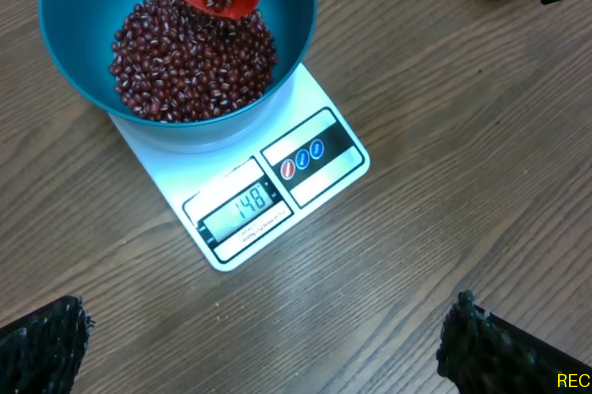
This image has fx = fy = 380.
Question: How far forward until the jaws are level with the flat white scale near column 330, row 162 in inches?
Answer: 8.3

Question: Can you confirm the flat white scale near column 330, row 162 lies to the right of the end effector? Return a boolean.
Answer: true

